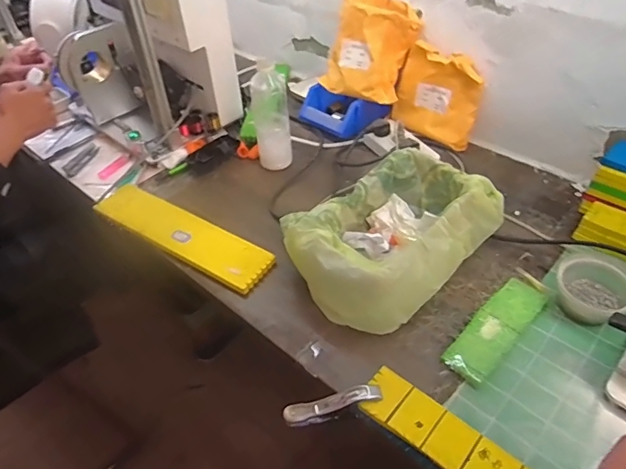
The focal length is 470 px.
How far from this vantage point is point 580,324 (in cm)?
62.4

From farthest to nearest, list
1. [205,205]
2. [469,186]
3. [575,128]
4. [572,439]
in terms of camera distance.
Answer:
[205,205] → [575,128] → [469,186] → [572,439]

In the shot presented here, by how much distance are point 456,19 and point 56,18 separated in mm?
913

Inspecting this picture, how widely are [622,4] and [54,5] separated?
45.29 inches

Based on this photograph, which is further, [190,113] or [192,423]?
[192,423]

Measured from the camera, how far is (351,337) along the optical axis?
25.12 inches

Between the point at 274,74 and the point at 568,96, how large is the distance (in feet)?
1.57

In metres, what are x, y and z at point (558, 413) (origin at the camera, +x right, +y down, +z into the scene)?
(0.281, 0.205, 0.546)

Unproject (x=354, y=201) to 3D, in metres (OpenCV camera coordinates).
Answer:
(0.059, -0.047, 0.675)

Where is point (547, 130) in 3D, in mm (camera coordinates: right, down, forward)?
(404, -179, 822)

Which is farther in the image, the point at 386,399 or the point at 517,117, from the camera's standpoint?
the point at 517,117

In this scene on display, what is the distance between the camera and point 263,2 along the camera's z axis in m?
1.11

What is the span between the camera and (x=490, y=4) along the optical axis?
2.556ft

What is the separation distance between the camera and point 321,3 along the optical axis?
1028 millimetres

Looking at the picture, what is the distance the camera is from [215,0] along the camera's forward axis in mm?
855

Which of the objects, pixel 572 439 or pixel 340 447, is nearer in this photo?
pixel 572 439

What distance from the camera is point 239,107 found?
39.66 inches

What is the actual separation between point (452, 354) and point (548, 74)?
48.9 centimetres

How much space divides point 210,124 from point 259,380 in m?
0.70

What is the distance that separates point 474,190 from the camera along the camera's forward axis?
68.2 centimetres

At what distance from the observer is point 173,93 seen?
986 millimetres

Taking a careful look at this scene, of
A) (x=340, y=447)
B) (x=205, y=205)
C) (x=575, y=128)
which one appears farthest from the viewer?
(x=340, y=447)

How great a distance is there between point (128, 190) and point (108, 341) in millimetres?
567
